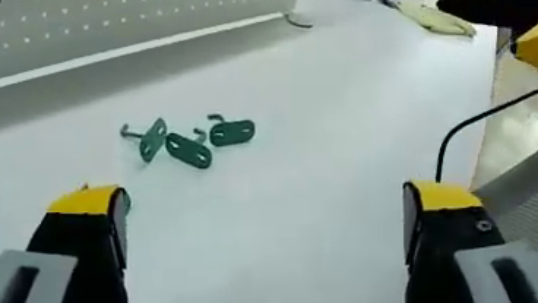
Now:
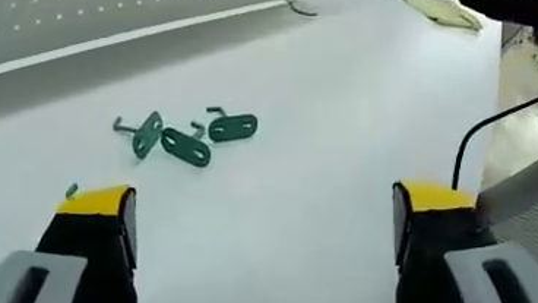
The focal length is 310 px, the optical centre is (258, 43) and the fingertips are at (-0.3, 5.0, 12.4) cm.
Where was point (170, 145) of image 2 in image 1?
[174, 149]
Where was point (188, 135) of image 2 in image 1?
[191, 139]
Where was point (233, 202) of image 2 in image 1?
[233, 205]
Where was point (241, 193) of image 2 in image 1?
[241, 197]
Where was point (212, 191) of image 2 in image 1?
[213, 193]
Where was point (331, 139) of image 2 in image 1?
[326, 144]
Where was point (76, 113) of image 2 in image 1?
[84, 121]
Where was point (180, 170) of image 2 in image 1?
[183, 173]
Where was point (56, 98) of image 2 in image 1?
[65, 107]
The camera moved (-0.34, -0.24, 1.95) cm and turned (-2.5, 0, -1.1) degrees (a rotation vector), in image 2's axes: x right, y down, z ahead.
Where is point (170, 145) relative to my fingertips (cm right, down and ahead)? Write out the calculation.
In image 1: (174, 149)
Lens distortion: too large to triangulate
Estimated depth ≈ 23.2 cm
Right of the camera ≈ -7.1 cm
Down from the camera ≈ 8.2 cm
From the fingertips = (right, down, depth) - fingertips = (-7.1, 8.2, 23.2) - (-0.3, 5.0, 12.4) = (-6.8, 3.2, 10.8) cm
Is that point where the fingertips would close? no
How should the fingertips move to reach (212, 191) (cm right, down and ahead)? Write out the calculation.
In image 1: (213, 193)
Lens distortion: too large to triangulate
Estimated depth ≈ 21.2 cm
Right of the camera ≈ -3.5 cm
Down from the camera ≈ 11.1 cm
From the fingertips = (right, down, depth) - fingertips = (-3.5, 11.1, 21.2) - (-0.3, 5.0, 12.4) = (-3.2, 6.1, 8.8) cm
Is that point where the fingertips would close? no
